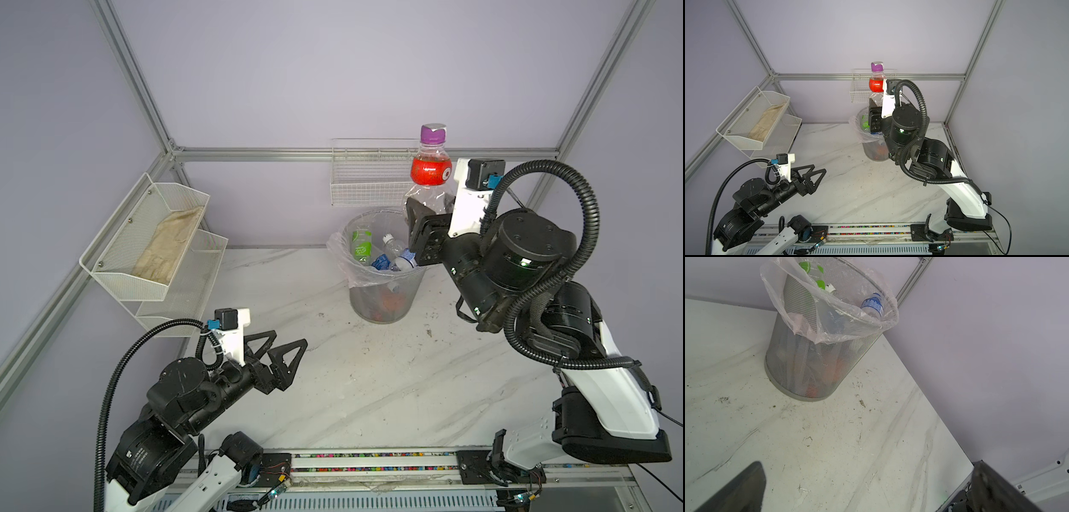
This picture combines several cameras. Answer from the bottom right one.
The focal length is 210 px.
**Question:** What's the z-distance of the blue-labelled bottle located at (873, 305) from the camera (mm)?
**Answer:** approx. 452 millimeters

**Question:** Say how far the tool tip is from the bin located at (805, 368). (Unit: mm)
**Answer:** approx. 383 millimeters

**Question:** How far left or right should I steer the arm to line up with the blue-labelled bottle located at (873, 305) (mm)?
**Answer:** right: 12 millimeters

